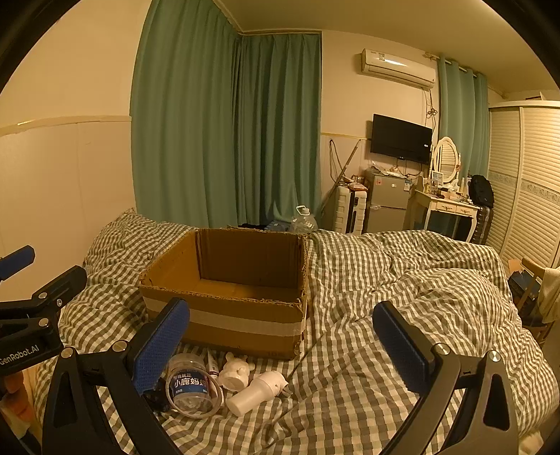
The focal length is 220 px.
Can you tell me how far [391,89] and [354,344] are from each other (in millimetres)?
2548

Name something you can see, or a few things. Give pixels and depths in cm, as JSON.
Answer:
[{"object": "checked duvet", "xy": [407, 283], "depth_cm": 49.7}, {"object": "thin tube", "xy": [211, 363], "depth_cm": 30.7}, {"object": "blue label", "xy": [189, 385], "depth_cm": 24.0}, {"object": "white bottle", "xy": [255, 392], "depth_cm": 25.1}]

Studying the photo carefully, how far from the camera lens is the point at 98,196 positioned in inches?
25.88

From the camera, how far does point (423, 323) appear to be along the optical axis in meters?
0.304

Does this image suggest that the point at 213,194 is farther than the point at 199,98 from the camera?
Yes

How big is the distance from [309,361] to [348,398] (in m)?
0.134

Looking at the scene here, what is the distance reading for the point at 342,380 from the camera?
0.772ft

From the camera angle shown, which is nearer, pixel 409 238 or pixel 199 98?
pixel 409 238

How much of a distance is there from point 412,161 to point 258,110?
1794 mm

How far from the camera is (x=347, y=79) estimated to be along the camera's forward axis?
6.307 feet

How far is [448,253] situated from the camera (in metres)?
0.576

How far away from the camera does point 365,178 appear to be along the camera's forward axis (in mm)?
2169

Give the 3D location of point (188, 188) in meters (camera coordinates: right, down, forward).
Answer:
(-0.667, -0.292, 1.496)

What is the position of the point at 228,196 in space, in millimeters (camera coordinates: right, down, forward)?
(-543, -321, 2252)

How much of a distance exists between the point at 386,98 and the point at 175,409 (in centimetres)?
271.4

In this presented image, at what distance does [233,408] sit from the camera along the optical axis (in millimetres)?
219

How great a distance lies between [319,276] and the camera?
541 mm

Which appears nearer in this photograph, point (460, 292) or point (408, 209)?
point (460, 292)
